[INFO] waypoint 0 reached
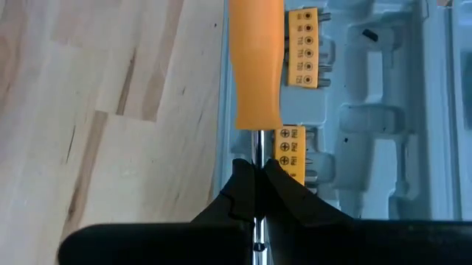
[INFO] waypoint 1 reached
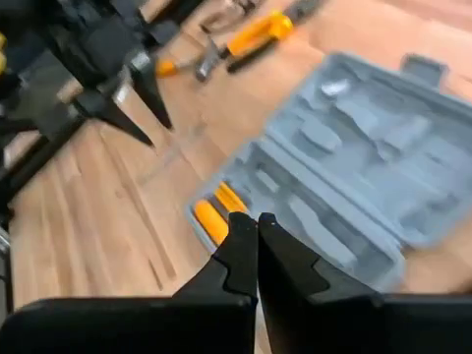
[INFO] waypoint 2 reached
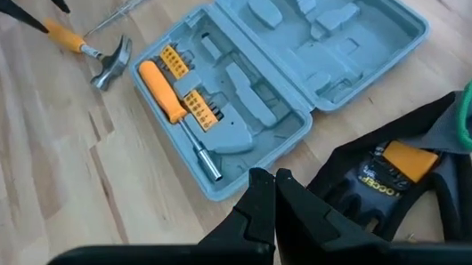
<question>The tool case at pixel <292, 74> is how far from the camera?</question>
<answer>10.7 inches</answer>
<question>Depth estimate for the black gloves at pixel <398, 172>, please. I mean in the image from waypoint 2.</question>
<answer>9.2 inches</answer>
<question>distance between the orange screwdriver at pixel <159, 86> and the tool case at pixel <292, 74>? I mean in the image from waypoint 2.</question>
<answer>5.6 inches</answer>
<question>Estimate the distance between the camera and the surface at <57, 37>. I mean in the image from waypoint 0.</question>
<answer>6.5 inches</answer>
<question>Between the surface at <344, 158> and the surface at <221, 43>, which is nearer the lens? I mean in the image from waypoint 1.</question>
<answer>The surface at <344, 158></answer>
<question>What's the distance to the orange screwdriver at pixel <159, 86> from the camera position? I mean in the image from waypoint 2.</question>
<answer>12.4 inches</answer>
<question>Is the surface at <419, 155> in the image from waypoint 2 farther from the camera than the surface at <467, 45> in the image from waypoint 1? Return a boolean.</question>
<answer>False</answer>
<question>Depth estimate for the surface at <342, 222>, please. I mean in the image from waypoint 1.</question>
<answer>10.9 inches</answer>
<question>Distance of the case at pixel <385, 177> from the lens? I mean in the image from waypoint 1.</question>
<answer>11.0 inches</answer>
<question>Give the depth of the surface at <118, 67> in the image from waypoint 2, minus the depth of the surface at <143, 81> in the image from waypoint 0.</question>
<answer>8.7 inches</answer>
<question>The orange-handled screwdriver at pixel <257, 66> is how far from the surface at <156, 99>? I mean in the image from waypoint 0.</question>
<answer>3.6 inches</answer>
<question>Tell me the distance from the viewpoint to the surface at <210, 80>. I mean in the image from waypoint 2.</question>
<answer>12.3 inches</answer>
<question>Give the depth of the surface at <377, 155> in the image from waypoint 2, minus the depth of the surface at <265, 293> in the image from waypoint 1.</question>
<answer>6.2 inches</answer>
